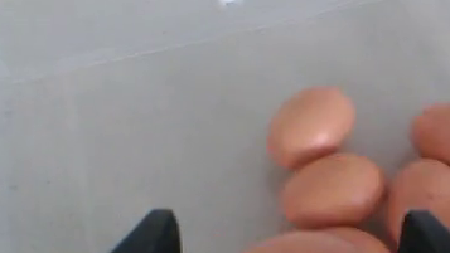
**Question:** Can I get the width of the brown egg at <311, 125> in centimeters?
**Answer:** approximately 5.4 centimetres

